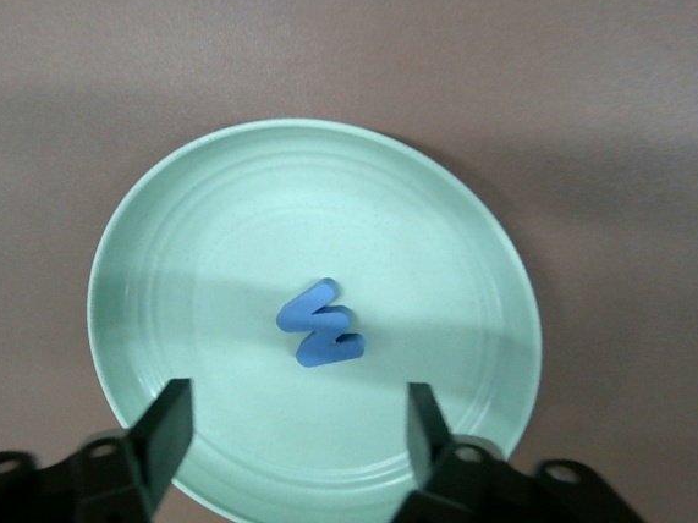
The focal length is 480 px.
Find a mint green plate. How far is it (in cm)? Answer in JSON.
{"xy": [258, 210], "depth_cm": 21.6}
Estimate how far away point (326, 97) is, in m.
0.204
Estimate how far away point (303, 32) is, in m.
0.199
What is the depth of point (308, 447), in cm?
24.0
